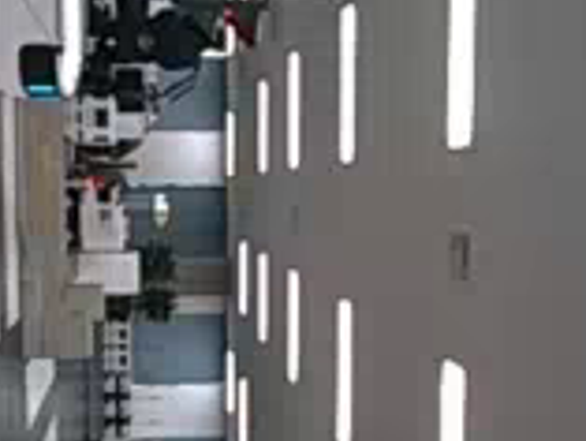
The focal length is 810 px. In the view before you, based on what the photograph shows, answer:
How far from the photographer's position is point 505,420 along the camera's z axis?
151.58 inches

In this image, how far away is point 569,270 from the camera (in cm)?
334.1

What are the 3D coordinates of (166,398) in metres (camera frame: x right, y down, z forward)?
(-1.799, 2.499, 11.164)

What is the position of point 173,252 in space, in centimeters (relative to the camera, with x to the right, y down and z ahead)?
(-170.7, 45.5, 1133.0)

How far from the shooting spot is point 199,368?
11178 mm

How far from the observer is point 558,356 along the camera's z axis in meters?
3.411

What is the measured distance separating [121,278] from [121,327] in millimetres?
1099

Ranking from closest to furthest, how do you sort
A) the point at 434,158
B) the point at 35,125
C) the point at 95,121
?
1. the point at 434,158
2. the point at 35,125
3. the point at 95,121

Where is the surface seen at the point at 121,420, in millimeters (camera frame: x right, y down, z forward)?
(-2445, 2837, 11173)

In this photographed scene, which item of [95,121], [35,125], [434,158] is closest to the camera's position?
[434,158]

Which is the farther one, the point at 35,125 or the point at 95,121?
the point at 95,121

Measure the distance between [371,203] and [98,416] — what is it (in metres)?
6.725

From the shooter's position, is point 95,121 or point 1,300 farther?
point 95,121

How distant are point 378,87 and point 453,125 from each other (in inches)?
60.02

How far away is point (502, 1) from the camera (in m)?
3.973

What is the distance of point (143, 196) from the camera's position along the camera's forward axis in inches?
450.81

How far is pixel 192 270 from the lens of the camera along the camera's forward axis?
1130.9 centimetres

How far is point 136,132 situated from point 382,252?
4.682 meters

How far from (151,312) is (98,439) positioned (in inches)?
77.81

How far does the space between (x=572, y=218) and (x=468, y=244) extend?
3.387 ft

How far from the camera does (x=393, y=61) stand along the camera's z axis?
5.611 metres

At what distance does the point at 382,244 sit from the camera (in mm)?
5841
